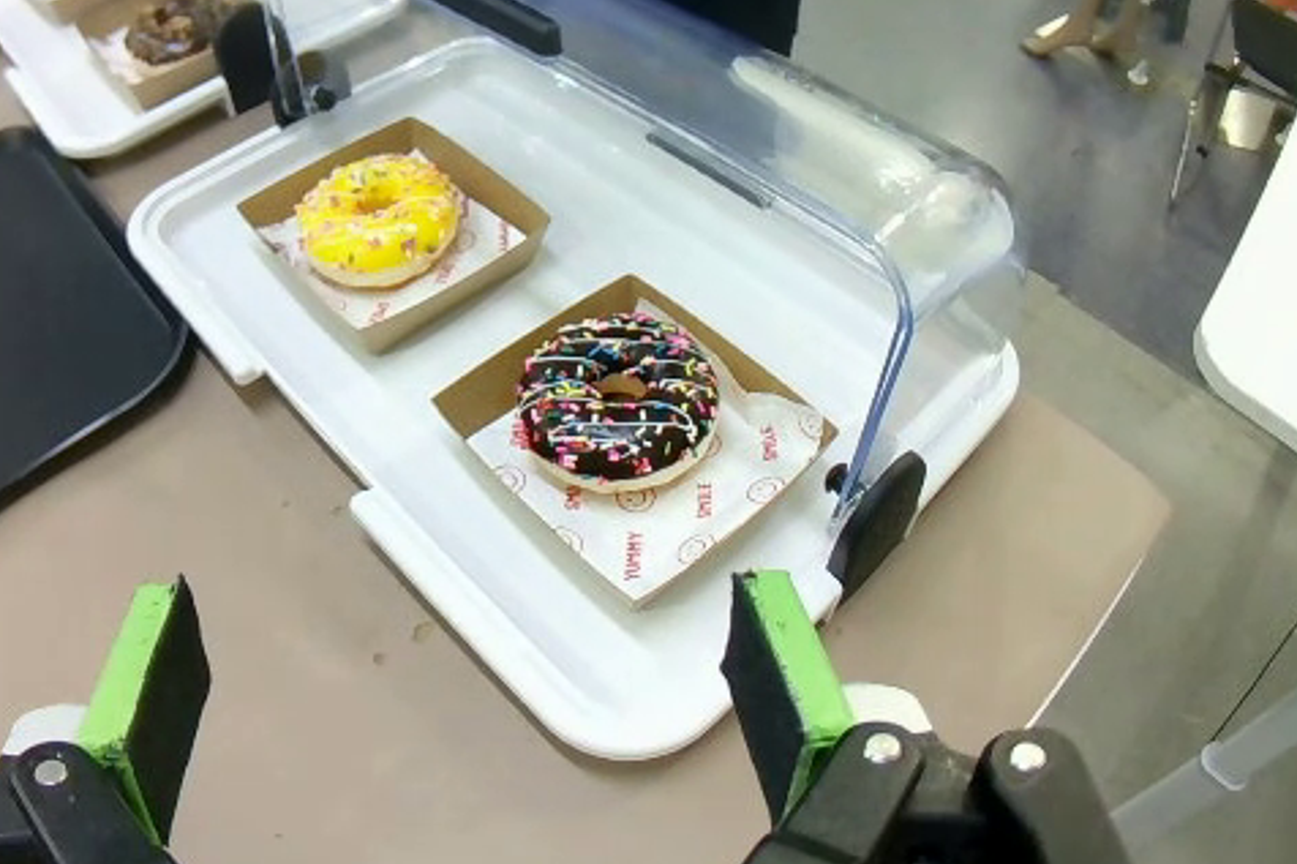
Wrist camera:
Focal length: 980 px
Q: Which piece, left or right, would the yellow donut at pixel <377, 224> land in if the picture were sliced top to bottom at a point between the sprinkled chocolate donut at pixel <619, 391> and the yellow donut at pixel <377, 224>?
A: left
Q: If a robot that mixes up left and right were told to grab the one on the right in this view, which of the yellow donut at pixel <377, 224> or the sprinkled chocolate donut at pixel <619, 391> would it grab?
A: the yellow donut
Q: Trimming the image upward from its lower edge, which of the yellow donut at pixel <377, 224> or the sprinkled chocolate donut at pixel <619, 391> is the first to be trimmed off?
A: the sprinkled chocolate donut
